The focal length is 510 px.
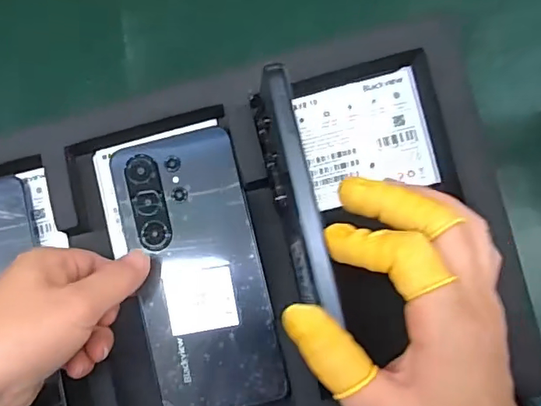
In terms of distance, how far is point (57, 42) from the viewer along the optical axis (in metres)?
0.348

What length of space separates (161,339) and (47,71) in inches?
7.91

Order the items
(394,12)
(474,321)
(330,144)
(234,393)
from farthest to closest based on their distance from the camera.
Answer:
(394,12), (330,144), (234,393), (474,321)

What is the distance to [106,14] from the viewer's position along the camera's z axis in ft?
1.153

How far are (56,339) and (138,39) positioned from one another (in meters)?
0.217

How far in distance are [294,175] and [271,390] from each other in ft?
0.428

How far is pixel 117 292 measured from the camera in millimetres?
250

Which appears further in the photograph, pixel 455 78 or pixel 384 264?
pixel 455 78

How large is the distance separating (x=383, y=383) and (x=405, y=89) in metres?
0.190

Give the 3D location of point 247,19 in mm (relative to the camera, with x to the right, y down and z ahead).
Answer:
(-18, -121, 360)

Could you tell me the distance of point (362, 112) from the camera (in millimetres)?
330

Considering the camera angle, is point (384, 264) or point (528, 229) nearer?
point (384, 264)

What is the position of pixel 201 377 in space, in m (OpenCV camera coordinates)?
(-0.041, 0.104, 0.288)

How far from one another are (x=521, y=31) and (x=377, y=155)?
0.119 metres

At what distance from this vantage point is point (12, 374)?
0.666 ft

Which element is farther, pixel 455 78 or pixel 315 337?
pixel 455 78

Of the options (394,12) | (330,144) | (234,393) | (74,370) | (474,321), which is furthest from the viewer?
(394,12)

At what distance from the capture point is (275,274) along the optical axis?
0.984 ft

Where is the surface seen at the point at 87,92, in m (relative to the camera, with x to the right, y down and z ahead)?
(-0.124, -0.074, 0.338)

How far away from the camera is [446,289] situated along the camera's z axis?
21.1cm

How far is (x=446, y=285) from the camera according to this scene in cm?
21.2

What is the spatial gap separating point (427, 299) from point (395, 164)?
0.131 meters

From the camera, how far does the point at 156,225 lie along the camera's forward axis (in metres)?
0.301
